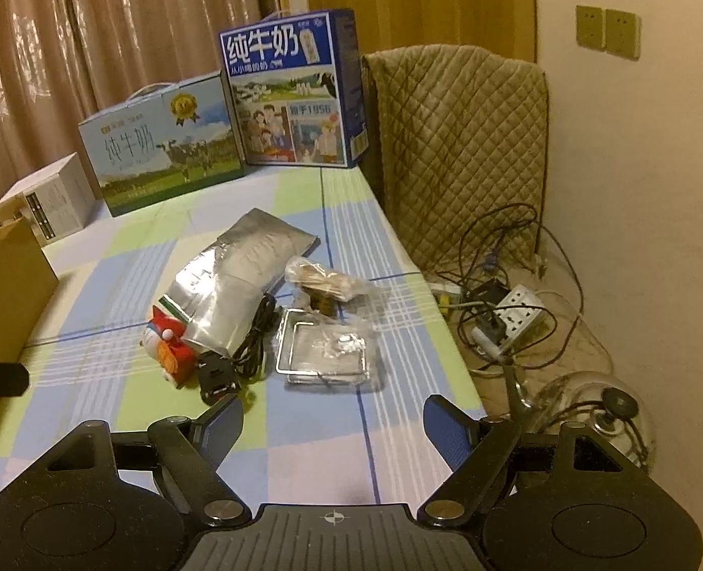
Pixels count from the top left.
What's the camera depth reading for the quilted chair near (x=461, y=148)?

roughly 0.727 m

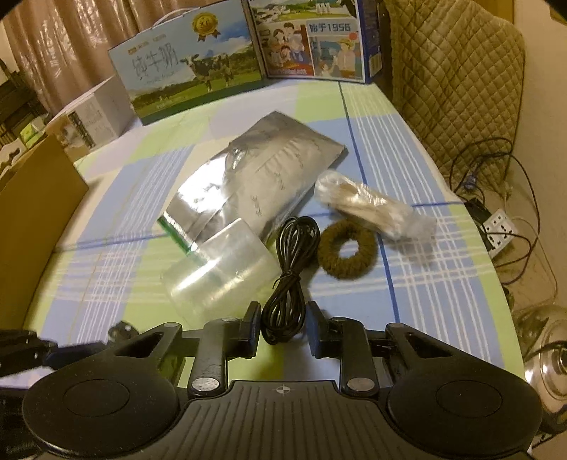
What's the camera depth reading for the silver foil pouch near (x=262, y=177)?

roughly 0.211 m

